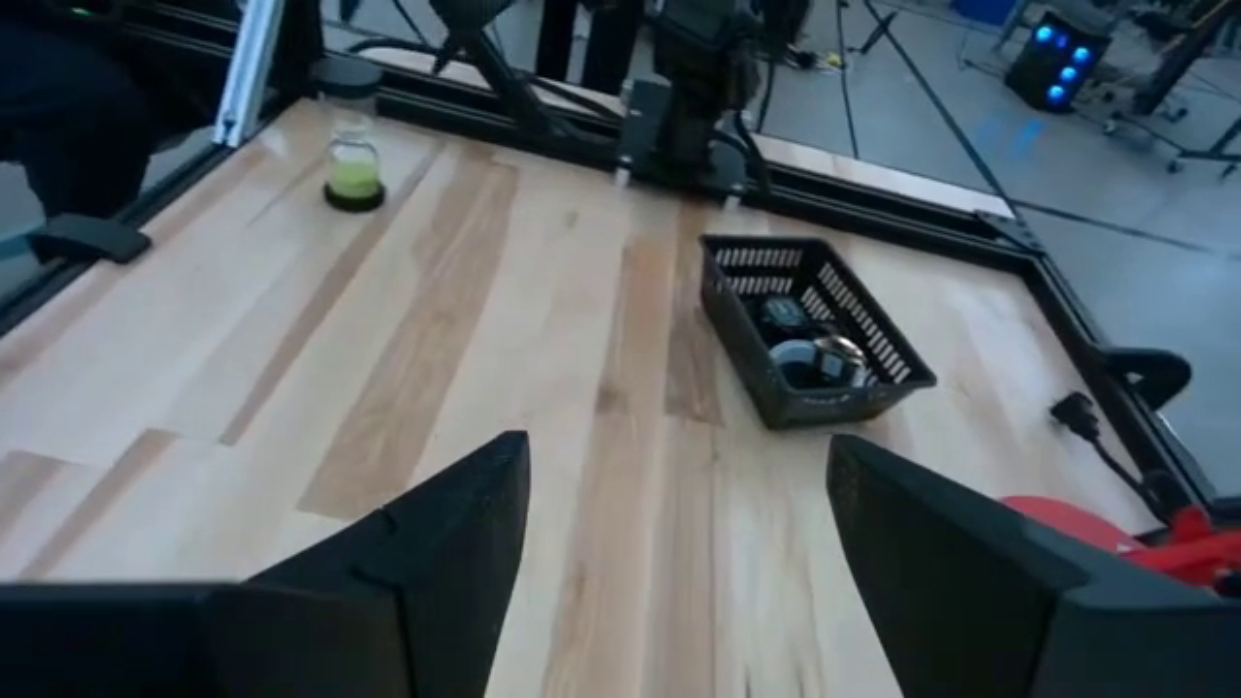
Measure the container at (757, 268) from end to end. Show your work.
True span ≈ 15.4 cm
Endpoints: (762, 237), (860, 420)
Apparent span = √((860 - 762)² + (420 - 237)²) = 208 px
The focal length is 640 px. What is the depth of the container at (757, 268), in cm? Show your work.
Distance from the camera = focal length × true span / apparent span = 640 × 15.4 / 208 = 47.4 cm
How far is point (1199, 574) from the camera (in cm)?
29.9
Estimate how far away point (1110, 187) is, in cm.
333.3
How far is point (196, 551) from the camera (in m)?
0.280
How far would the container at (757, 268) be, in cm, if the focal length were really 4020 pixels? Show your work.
Distance from the camera = focal length × true span / apparent span = 4020 × 15.4 / 208 = 297.6 cm
